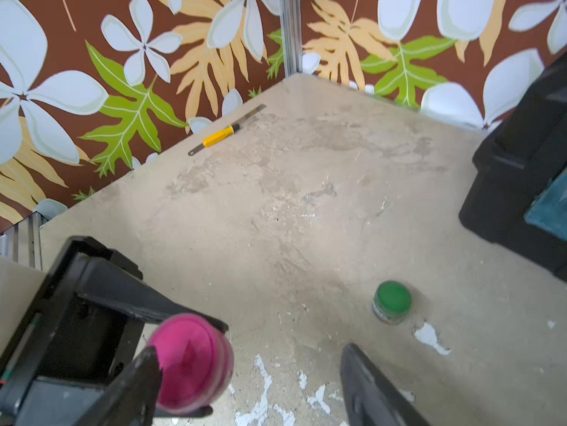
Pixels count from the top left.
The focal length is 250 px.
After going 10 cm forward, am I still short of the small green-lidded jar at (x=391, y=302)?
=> Yep
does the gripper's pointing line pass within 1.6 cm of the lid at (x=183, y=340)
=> Nope
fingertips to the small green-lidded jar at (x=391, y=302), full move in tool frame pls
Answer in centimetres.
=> Right: 14.4 cm, down: 10.2 cm, forward: 13.3 cm
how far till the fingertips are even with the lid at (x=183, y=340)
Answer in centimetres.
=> ~1.0 cm
